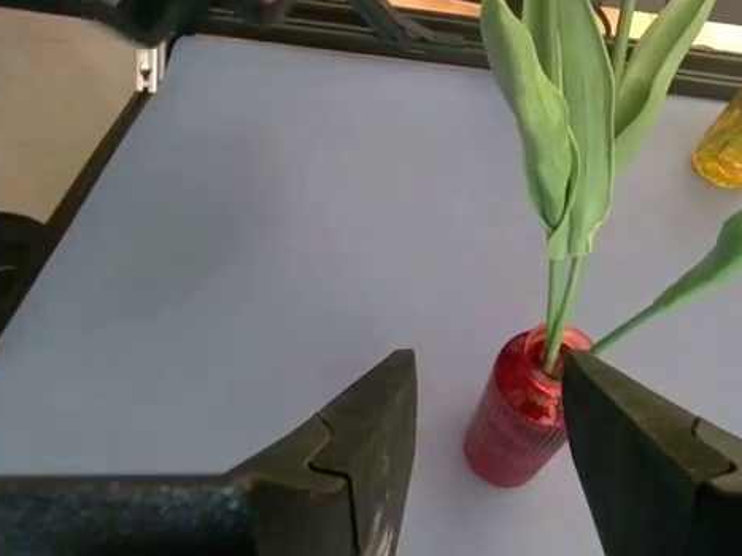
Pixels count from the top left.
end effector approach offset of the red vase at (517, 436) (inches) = 4.3
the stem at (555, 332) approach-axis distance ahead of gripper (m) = 0.097
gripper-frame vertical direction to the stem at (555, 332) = down
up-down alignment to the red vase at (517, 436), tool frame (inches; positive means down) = +3.8
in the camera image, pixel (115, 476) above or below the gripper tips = below
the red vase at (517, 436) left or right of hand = right
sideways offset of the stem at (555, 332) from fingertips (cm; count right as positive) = +3.5
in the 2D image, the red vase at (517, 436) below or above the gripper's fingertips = below
